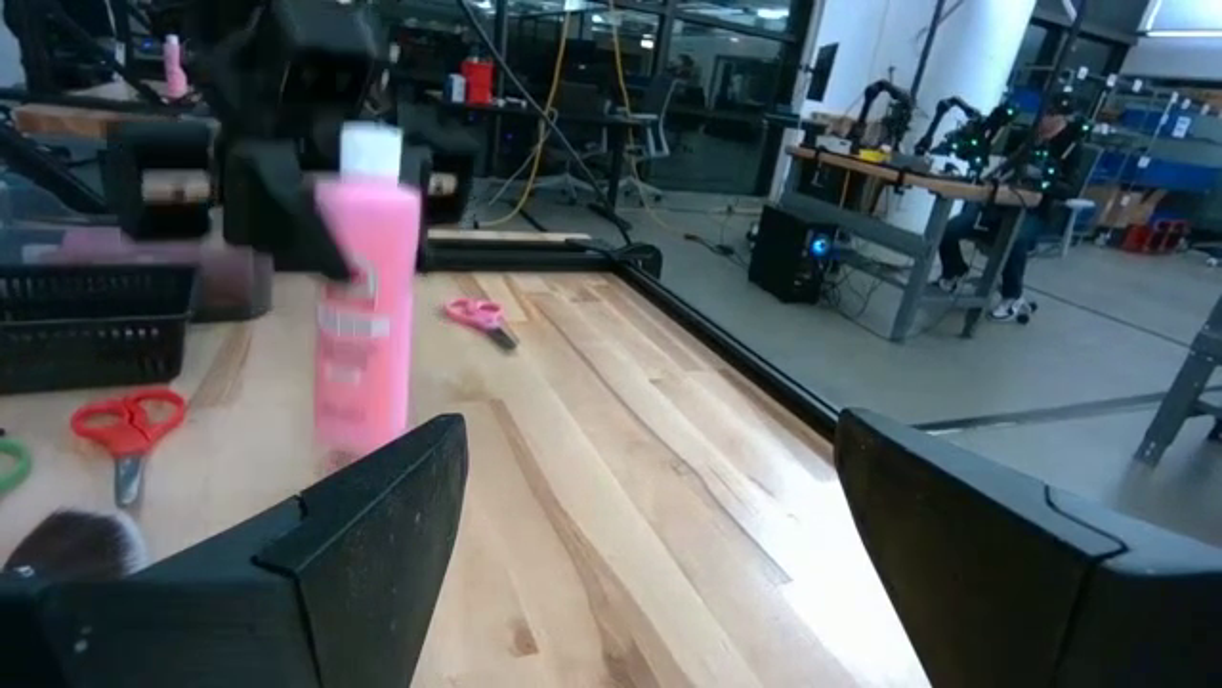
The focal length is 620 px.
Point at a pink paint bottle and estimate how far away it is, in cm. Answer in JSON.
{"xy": [367, 203], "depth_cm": 28.4}
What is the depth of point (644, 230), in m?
4.375
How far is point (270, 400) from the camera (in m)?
0.423
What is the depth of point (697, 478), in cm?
40.9
